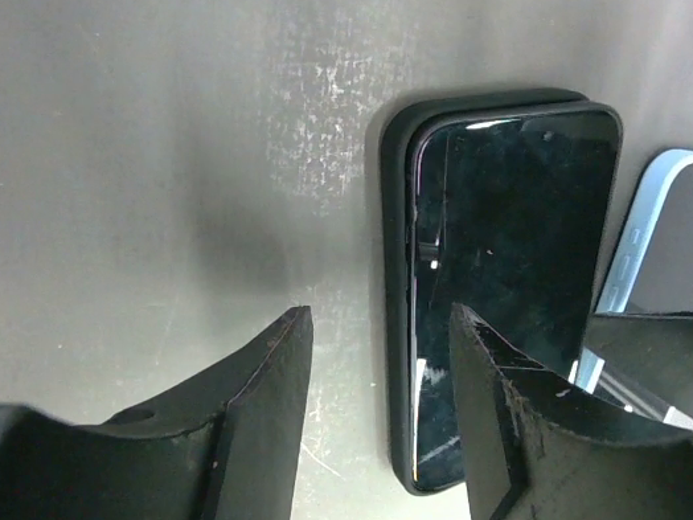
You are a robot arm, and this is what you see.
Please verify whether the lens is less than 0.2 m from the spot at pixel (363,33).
Yes.

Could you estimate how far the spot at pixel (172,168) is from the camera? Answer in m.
Approx. 0.129 m.

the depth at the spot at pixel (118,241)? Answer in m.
Approx. 0.131 m.

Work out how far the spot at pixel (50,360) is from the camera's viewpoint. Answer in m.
Approx. 0.136 m.

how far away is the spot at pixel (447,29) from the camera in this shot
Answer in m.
Approx. 0.144 m.

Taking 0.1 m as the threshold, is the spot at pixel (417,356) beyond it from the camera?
Yes.

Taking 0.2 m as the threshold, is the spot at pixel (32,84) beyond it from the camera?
No.

